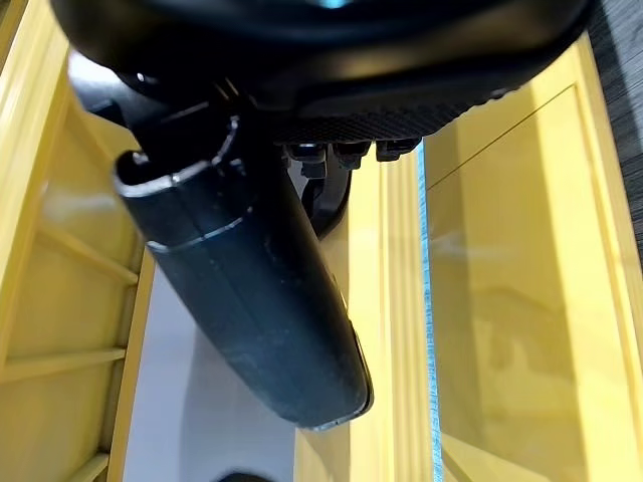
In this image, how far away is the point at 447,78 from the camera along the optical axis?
0.171 feet

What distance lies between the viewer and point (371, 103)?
0.06m

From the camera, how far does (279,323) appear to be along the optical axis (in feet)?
0.21

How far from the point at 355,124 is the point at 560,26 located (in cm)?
3.9

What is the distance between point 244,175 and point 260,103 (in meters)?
0.02

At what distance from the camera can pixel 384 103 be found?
6.1 centimetres

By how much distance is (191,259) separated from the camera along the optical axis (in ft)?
0.18

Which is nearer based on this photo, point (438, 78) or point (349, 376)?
point (438, 78)

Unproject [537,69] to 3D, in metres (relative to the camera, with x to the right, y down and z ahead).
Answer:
(0.038, -0.032, 0.054)

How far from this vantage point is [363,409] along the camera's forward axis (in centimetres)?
9.0

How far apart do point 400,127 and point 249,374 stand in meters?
0.07

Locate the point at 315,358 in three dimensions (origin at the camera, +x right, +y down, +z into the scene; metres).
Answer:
(-0.001, 0.026, 0.071)

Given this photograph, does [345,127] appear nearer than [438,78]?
No

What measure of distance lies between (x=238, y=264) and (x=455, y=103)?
54 millimetres

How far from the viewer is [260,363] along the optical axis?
6.8 centimetres

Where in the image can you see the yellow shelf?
(511, 252)

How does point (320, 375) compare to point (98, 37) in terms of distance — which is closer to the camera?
point (98, 37)

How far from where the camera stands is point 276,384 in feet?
0.23
